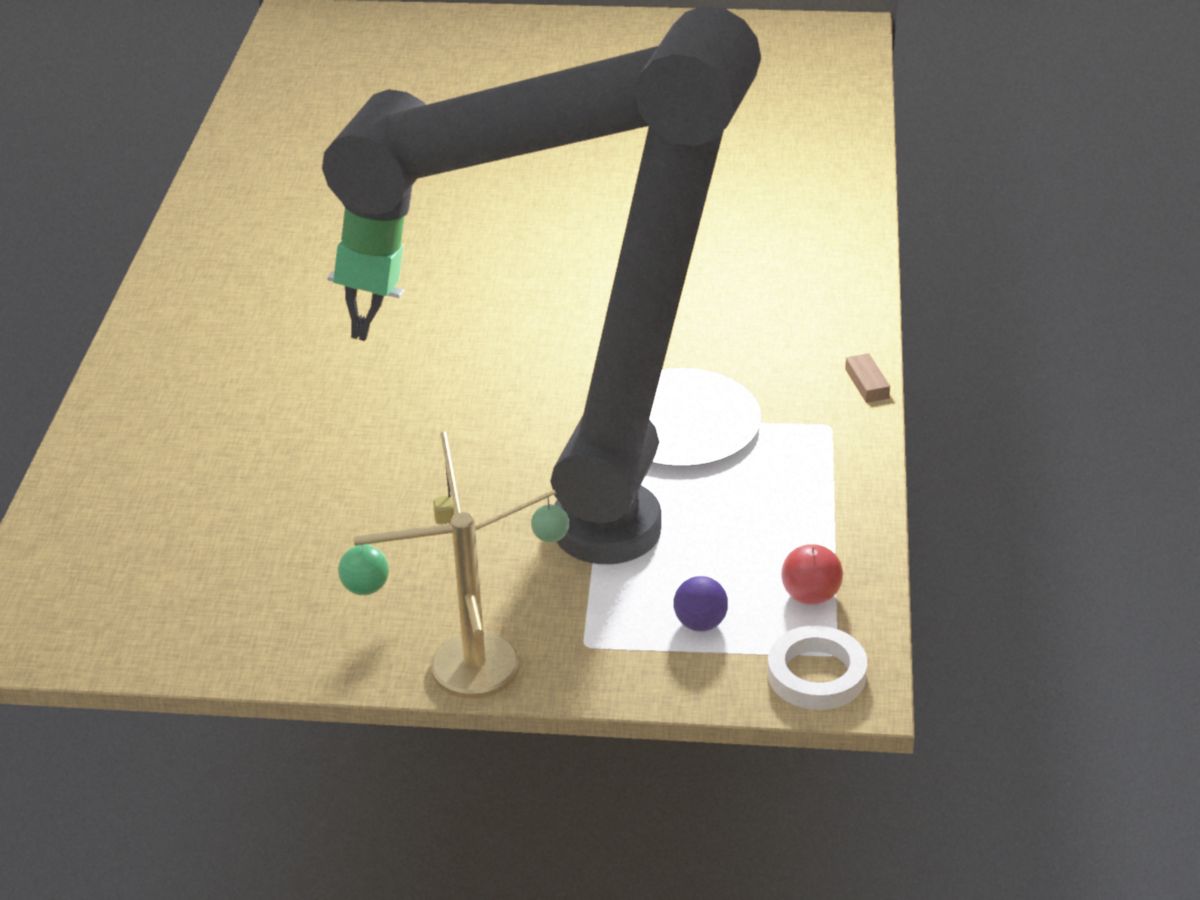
**Could you figure out which of the ball at (549,523) and the block at (867,377) is farther away?**
the block

**Tell me how much more distant pixel (46,345) is than pixel (619,293).**
2.06 metres

**Does pixel (683,390) lie beyond 1 metre of the camera? Answer yes or no.**
yes

**Which is the closer of the two, pixel (294,372) or pixel (578,593)?**
pixel (578,593)

**Does the camera see pixel (980,807) from a shorter distance than pixel (602,106)? Answer yes or no.**
no

**Let me check the distance from the ball at (549,523) to pixel (619,293).**
0.28 metres

